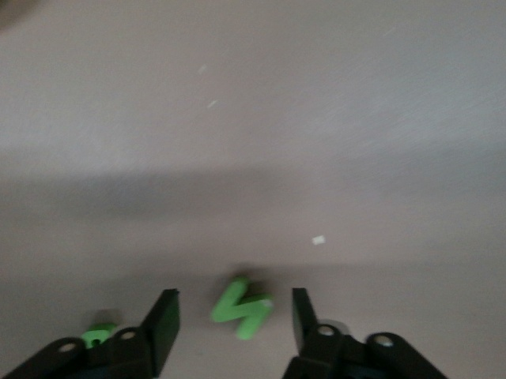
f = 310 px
If I want the jaws centered on the green zigzag letter at x=244, y=309 vertically in the wrist view, how far up or down do I go?
Answer: Down 0.017 m
By how much, and which way, is the green zigzag letter at x=244, y=309 off to the side of the gripper?
Answer: Right 0.004 m
How far is the green zigzag letter at x=244, y=309 beyond where the jaws currently end, along the gripper axis?
Answer: 0.024 m
